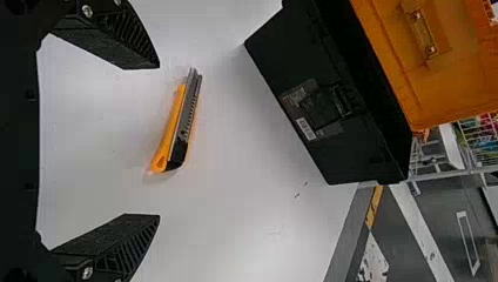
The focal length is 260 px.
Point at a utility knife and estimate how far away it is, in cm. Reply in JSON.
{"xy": [177, 120], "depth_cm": 30.6}
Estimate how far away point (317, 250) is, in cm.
44.9
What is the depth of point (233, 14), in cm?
46.5
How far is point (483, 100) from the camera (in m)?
0.485
